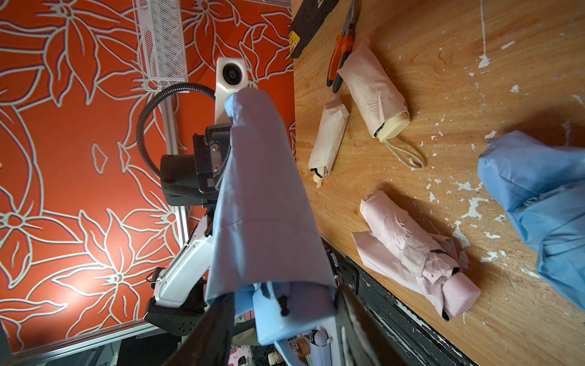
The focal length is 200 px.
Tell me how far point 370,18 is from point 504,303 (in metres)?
0.439

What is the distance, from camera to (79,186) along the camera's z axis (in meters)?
0.606

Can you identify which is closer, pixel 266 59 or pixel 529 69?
pixel 529 69

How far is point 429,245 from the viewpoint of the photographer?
0.884 ft

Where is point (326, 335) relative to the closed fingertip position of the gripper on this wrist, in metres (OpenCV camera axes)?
(0.126, 0.413, 0.553)

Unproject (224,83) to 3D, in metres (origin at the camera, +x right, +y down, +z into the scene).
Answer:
(-0.072, -0.104, 0.240)

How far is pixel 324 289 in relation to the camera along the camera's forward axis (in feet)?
0.288

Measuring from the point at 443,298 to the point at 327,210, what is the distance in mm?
345

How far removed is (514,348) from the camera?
0.225 m

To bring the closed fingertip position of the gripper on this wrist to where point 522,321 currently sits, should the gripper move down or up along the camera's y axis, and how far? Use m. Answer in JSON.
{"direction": "down", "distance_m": 0.090}

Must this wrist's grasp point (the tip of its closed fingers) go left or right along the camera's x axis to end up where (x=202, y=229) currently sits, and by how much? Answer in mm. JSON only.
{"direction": "left", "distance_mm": 149}

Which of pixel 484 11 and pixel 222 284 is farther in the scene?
pixel 484 11

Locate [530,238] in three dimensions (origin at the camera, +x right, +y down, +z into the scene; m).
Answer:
(0.236, 0.055, 0.198)

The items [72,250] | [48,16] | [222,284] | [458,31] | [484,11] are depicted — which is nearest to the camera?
[222,284]

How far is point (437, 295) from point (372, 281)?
0.192m

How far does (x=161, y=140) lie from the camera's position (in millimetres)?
660

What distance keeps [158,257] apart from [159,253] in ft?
0.046

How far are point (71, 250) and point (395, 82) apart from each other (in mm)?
947

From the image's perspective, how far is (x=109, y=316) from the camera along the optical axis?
684mm

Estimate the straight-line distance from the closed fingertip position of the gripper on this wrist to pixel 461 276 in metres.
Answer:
0.260

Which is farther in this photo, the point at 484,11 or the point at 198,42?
the point at 198,42

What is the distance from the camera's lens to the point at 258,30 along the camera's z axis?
71.8 centimetres

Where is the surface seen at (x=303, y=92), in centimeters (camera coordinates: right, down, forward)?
(5.7, -25.8, 65.9)

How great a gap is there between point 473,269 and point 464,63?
0.234m

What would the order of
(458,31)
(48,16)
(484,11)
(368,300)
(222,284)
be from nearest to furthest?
1. (222,284)
2. (484,11)
3. (458,31)
4. (368,300)
5. (48,16)

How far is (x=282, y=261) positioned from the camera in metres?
0.087

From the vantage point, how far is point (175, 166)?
0.284 m
